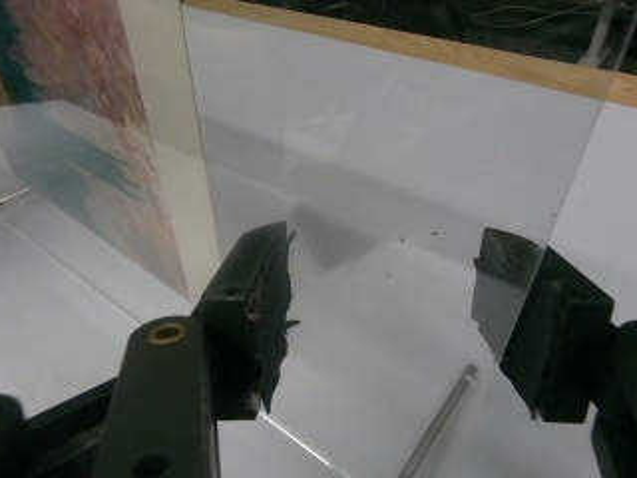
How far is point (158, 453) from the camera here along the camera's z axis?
0.161 feet

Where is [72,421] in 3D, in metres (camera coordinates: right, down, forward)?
(-0.035, 0.026, 0.064)

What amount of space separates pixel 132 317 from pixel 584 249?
244mm

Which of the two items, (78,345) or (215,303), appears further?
(78,345)

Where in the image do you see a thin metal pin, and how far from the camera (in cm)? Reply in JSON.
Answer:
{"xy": [436, 425], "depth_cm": 17.6}

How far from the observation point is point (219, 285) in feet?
0.26

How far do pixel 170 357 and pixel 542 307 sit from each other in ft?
0.20

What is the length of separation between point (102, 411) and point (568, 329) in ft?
0.24

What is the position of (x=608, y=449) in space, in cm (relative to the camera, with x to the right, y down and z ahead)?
(4.4, 3.2, 6.3)

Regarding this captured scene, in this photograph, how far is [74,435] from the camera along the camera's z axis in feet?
0.21

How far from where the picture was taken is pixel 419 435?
17.6 cm

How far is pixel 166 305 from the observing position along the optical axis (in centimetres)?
23.9

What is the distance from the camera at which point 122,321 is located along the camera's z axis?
23.6cm

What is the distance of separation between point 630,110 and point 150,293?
13.43 inches

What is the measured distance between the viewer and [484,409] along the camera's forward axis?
0.18 m

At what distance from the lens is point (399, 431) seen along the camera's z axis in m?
0.18

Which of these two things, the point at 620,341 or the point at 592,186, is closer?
the point at 620,341

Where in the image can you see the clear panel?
(377, 180)

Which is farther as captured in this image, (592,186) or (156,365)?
(592,186)
